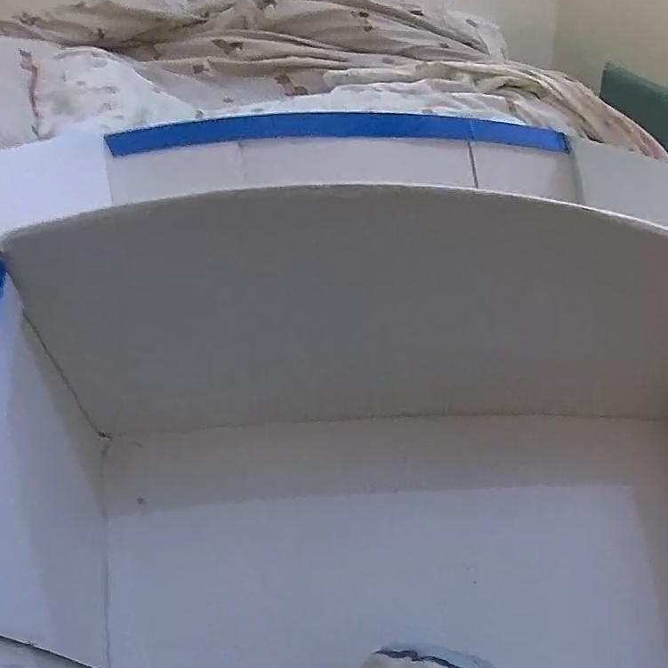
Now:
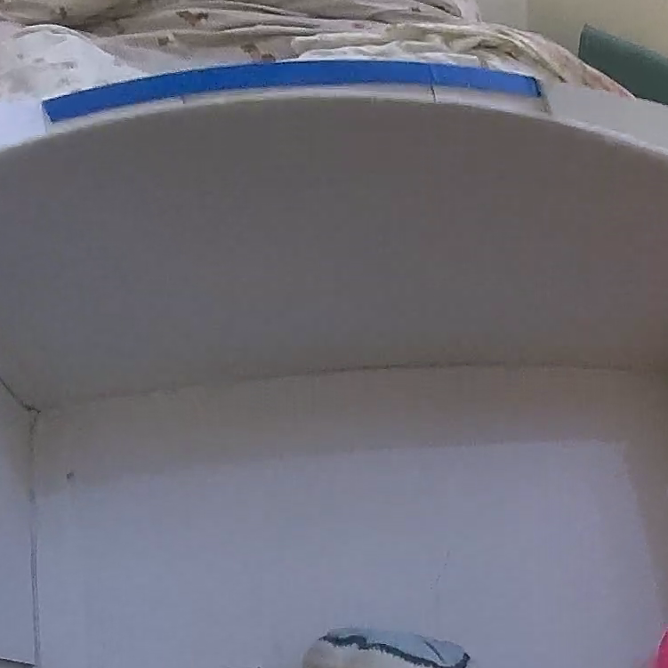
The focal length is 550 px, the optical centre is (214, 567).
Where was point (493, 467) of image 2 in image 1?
[518, 506]
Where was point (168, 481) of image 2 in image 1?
[233, 510]
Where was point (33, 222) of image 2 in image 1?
[140, 272]
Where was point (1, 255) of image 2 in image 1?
[105, 298]
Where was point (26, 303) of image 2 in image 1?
[119, 342]
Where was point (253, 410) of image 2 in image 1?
[310, 448]
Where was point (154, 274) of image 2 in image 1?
[239, 325]
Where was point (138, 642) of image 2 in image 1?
[204, 654]
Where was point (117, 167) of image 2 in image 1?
[223, 232]
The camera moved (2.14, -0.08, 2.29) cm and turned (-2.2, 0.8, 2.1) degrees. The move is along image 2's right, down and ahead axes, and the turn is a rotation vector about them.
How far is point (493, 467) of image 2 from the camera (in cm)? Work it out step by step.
Match in image 1: (518, 506)
Lens distortion: too large to triangulate
Depth: about 19.2 cm
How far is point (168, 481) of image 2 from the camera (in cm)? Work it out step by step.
Match in image 1: (233, 510)
Lens distortion: small
With the camera's turn undone = (233, 510) rotated by (2.2, -0.8, -2.1) degrees = (223, 488)
Parallax in x = 223 - 168 = 55 px
Pixels from centre = 223 - 214 = 9 px
Depth = (focal length * move right - pixels from centre * move ahead) / parallax = (550 * 2.14 - 9 * 2.29) / 55 = (1177 - 20.61) / 55 = 1156.39 / 55 = 21.0 cm
